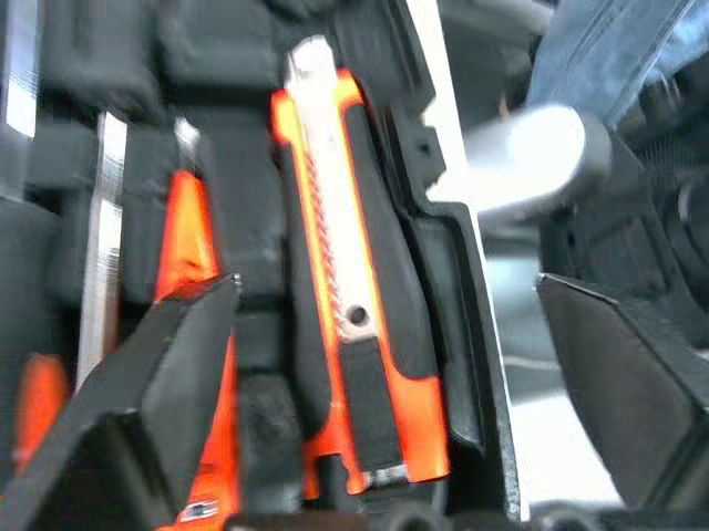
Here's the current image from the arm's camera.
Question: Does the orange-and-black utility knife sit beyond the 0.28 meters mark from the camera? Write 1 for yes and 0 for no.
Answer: 0

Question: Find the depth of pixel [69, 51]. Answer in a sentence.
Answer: Seen from the camera, pixel [69, 51] lies at a depth of 0.123 meters.

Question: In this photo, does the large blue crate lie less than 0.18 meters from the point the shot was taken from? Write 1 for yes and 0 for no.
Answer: I can't see the large blue crate here.

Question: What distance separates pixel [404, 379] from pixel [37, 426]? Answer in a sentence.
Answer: Pixel [37, 426] lies at a distance from pixel [404, 379] of about 0.081 meters.

